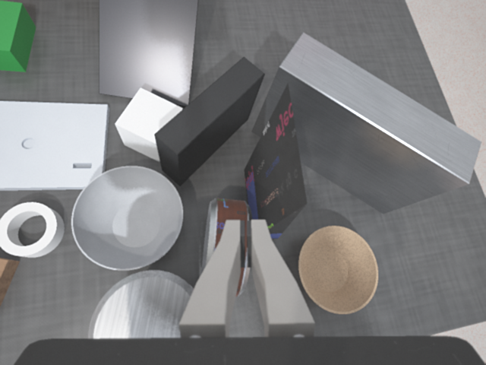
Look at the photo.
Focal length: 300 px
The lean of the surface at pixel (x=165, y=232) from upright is 41°.
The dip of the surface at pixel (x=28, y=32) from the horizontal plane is 90°.
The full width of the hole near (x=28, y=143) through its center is 1.2 centimetres.
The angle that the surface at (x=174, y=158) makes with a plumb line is 0°.
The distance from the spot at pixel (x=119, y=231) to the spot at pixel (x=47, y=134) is 12.7 centimetres.
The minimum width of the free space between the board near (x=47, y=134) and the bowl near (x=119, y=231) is 1.9 centimetres.
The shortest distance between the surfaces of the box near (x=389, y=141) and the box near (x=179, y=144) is 1.2 centimetres.
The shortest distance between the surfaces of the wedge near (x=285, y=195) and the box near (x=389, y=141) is 2.9 centimetres.
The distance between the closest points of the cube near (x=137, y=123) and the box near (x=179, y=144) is 0.5 centimetres.
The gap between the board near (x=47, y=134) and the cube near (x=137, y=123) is 1.8 centimetres.
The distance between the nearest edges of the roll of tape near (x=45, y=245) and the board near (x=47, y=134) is 1.8 centimetres.
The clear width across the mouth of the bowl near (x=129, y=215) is 9.0 centimetres.
